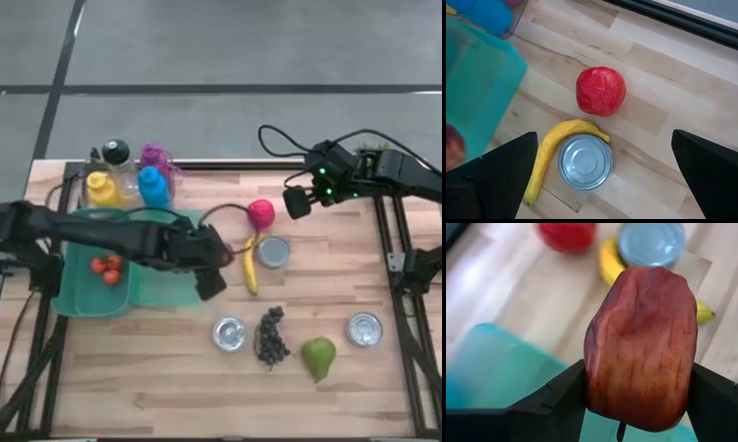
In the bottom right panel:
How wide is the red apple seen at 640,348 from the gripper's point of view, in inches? 1.9 inches, roughly.
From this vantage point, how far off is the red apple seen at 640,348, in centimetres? Somewhere near 8.3 centimetres.
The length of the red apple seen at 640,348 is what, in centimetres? My estimate is 7.1 centimetres.
